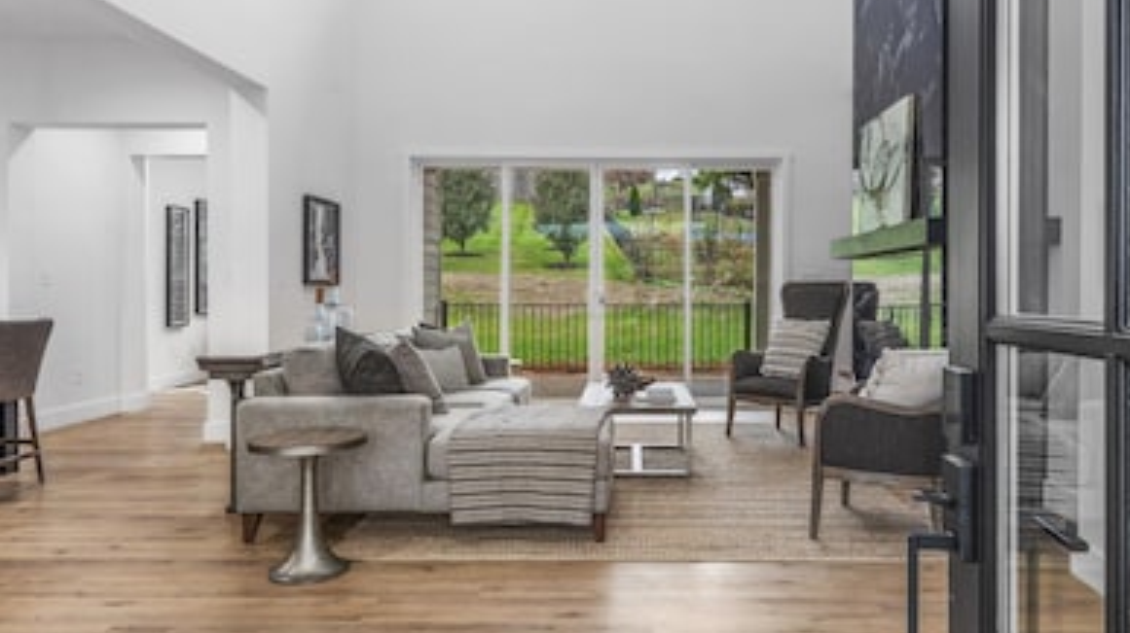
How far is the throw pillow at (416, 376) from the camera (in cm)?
450.4
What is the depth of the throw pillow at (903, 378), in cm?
402.0
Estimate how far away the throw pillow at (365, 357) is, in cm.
414.8
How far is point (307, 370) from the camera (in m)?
4.195
